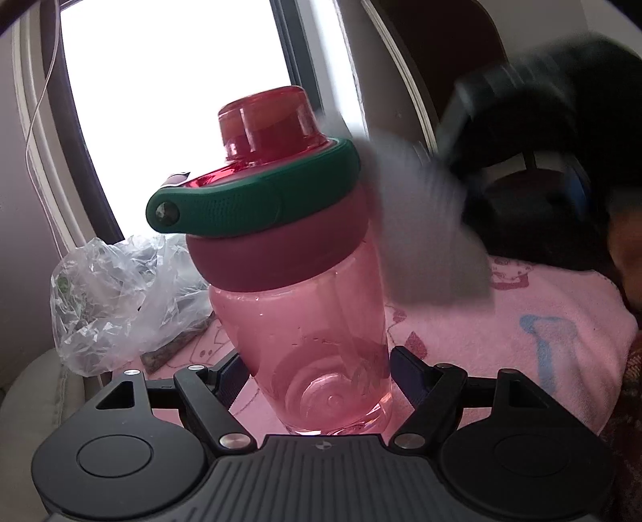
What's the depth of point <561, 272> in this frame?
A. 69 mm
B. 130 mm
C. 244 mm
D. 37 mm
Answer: C
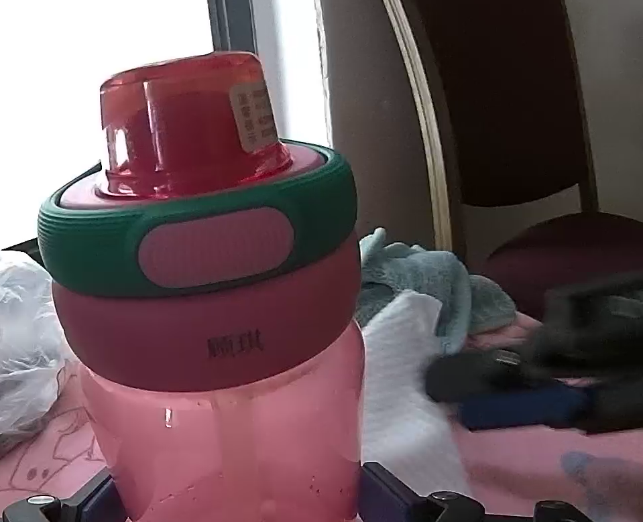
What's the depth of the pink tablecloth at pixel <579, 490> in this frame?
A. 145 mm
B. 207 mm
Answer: B
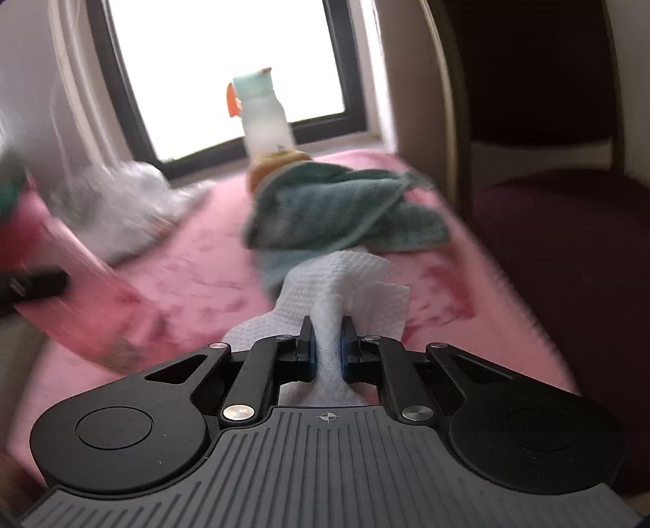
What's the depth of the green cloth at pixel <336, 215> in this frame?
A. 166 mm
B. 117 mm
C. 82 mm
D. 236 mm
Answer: D
